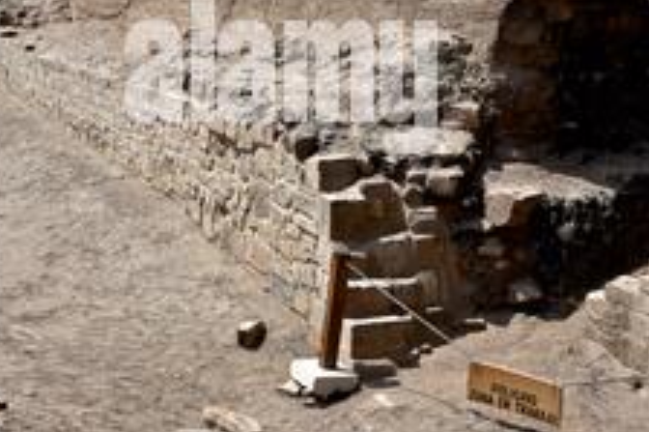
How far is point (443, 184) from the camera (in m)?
7.30
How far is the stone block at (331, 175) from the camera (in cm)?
734.0
